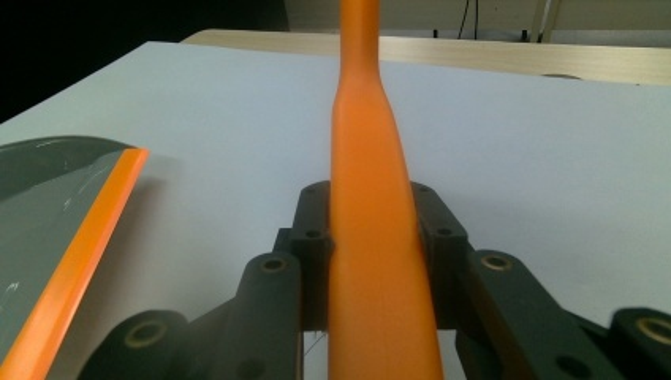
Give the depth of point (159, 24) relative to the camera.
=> Somewhere near 836mm.
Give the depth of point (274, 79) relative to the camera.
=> Somewhere near 348mm.
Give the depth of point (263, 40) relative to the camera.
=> Somewhere near 485mm.
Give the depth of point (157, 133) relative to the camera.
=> Somewhere near 317mm.
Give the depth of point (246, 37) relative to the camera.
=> Somewhere near 510mm.
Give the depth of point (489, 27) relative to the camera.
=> Somewhere near 1206mm.
